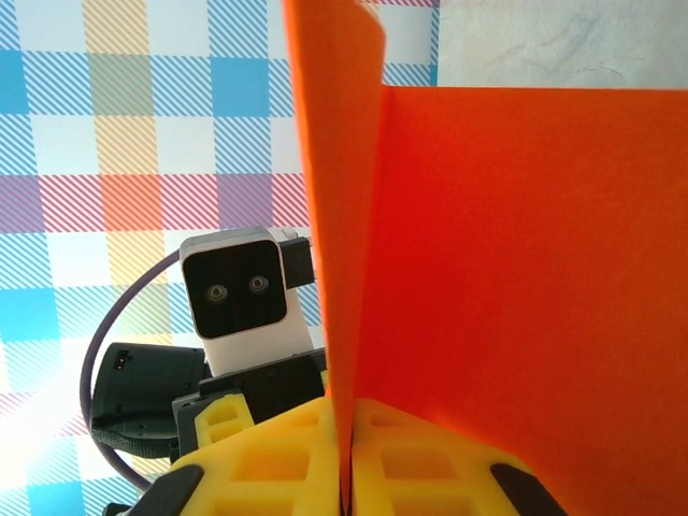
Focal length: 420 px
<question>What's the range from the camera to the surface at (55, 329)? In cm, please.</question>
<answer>Approx. 65.5 centimeters</answer>
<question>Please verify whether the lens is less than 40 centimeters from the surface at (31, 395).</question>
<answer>No</answer>
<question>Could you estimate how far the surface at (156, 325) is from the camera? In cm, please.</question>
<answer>Approx. 65.4 centimeters</answer>
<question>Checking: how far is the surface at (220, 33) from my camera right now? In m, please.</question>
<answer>Approx. 0.627 meters</answer>
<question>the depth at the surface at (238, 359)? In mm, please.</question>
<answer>Approx. 199 millimeters</answer>
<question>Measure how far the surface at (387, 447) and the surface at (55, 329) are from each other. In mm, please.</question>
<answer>Approx. 743 millimeters</answer>
